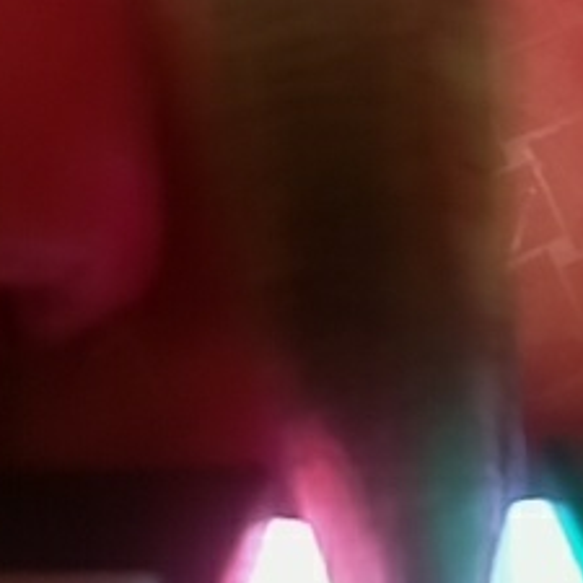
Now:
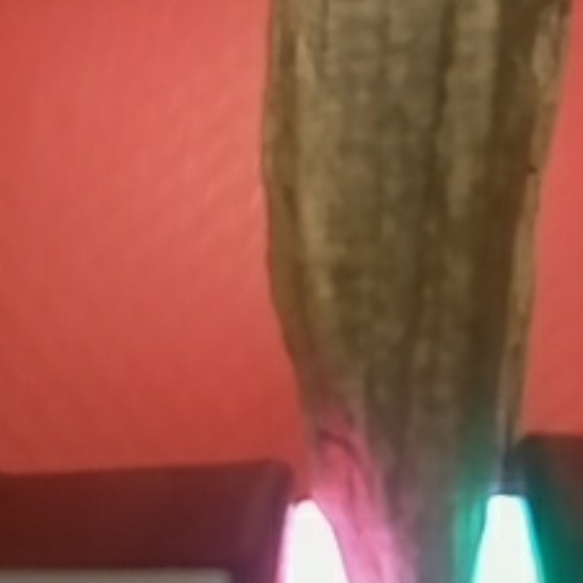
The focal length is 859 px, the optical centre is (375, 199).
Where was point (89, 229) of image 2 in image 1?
out of view
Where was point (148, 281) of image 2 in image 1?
out of view
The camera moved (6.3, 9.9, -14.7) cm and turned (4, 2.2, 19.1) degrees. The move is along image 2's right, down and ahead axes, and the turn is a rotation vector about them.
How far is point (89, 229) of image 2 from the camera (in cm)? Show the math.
Match in image 1: out of view, so can't triangulate
Depth by eye ~ 19.9 cm
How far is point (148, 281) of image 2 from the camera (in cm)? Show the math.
Match in image 1: out of view, so can't triangulate
Depth by eye ~ 19.9 cm
